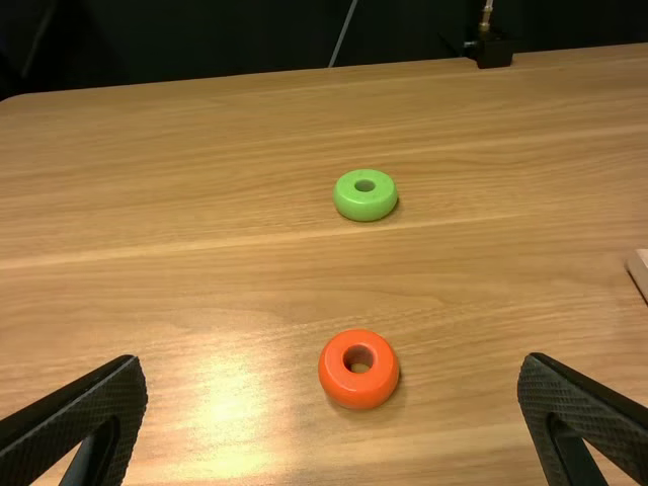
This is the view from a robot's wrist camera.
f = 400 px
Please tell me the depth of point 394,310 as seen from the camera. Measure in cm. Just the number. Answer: 25.6
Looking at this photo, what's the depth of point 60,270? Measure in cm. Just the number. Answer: 29.6
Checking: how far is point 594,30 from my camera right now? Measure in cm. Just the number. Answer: 59.9
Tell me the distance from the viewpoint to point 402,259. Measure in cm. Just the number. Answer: 28.8
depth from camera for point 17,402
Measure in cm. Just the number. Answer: 22.1
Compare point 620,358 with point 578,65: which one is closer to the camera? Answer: point 620,358
